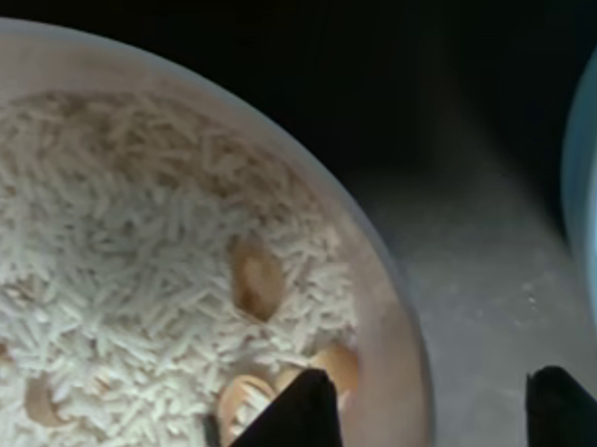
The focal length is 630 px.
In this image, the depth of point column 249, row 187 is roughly 12cm.
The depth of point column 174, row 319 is 13cm.
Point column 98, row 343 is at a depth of 13cm.
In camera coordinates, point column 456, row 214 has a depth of 13cm.
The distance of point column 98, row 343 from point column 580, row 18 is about 11cm.
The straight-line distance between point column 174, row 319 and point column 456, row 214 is 6cm.
